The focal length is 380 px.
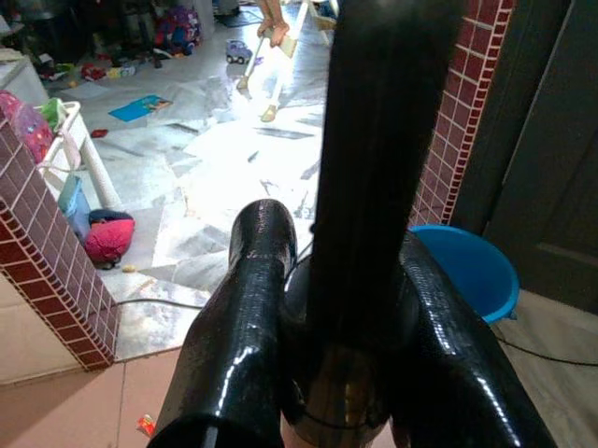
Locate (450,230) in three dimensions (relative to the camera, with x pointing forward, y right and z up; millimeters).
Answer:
(862, 343, -17)

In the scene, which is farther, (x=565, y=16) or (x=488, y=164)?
(x=488, y=164)

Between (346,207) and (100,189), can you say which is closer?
(346,207)

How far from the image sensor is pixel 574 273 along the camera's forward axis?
92.9 cm

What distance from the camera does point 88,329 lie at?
32.91 inches

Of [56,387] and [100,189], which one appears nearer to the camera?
[56,387]

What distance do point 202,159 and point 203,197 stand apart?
0.27m

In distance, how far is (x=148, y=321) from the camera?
1.01 m

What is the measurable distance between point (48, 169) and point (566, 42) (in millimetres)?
1112

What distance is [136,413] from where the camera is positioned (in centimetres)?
83.7

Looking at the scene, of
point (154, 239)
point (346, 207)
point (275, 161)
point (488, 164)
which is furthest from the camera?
point (275, 161)

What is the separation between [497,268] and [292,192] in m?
0.77

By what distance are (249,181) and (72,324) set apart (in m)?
0.81

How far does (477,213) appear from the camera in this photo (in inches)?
37.51

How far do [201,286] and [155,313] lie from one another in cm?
14.1

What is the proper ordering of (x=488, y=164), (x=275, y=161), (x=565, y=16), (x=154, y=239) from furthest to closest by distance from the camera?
1. (x=275, y=161)
2. (x=154, y=239)
3. (x=488, y=164)
4. (x=565, y=16)

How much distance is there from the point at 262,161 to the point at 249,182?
14.6 centimetres

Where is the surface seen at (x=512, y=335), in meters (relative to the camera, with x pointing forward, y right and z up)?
(0.934, 0.527, -0.281)

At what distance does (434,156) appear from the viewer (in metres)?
0.93

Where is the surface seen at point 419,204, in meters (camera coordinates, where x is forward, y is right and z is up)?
(1.051, 0.330, 0.049)

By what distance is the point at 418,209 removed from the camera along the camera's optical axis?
1.06 meters

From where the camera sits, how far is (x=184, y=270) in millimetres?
1141

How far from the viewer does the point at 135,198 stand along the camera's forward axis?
1.42 meters
